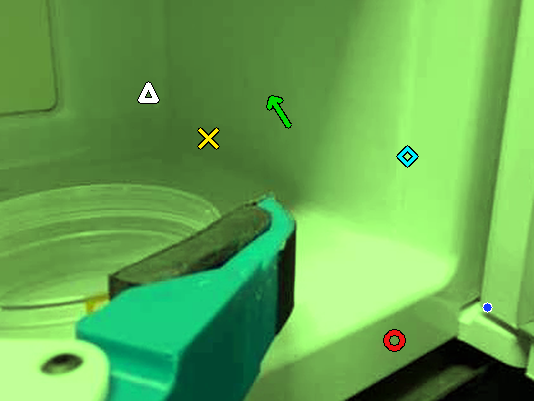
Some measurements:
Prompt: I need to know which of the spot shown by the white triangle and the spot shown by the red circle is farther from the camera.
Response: the spot shown by the white triangle

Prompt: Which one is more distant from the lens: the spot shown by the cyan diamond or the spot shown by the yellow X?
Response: the spot shown by the yellow X

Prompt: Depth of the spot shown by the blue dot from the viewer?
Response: around 26.3 cm

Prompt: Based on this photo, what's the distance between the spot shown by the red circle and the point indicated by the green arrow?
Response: around 15.9 cm

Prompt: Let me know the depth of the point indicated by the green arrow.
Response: around 33.7 cm

